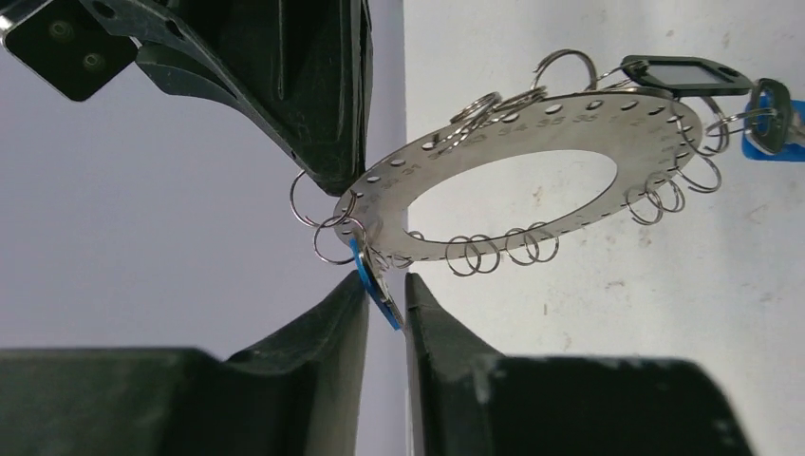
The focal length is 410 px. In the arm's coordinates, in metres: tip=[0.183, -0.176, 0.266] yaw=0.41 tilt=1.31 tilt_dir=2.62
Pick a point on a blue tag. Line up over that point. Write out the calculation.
Blue tag: at (365, 275)
Where the gripper would land: (779, 263)
Error right in the image ≈ 0.021 m (measured parallel to the ground, though from here the point appears left of the landing spot)
Error up in the image ≈ 0.004 m
Image right, in the arm's axes = (cos(yaw), sin(yaw)) = (cos(0.41), sin(0.41)) = (0.917, 0.399)
Image up, in the arm's axes = (-sin(yaw), cos(yaw)) = (-0.399, 0.917)
Move = error right * image right + error up * image up = 0.021 * (0.917, 0.399) + 0.004 * (-0.399, 0.917) = (0.018, 0.012) m
New position = tip + move = (0.183, -0.176) + (0.018, 0.012) = (0.201, -0.164) m
Distance to move = sqrt(0.018^2 + 0.012^2) = 0.022 m
Lined up already (within 0.02 m)? 0.022 >= 0.02, so no
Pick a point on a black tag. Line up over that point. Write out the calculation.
Black tag: at (691, 76)
Where the gripper would land: (779, 263)
Error right in the image ≈ 0.063 m (measured parallel to the ground, though from here the point appears left of the landing spot)
Error up in the image ≈ 0.064 m
Image right, in the arm's axes = (cos(yaw), sin(yaw)) = (cos(0.41), sin(0.41)) = (0.917, 0.399)
Image up, in the arm's axes = (-sin(yaw), cos(yaw)) = (-0.399, 0.917)
Move = error right * image right + error up * image up = 0.063 * (0.917, 0.399) + 0.064 * (-0.399, 0.917) = (0.032, 0.084) m
New position = tip + move = (0.183, -0.176) + (0.032, 0.084) = (0.215, -0.092) m
Distance to move = sqrt(0.032^2 + 0.084^2) = 0.090 m
Lined up already (within 0.02 m)? 0.090 >= 0.02, so no
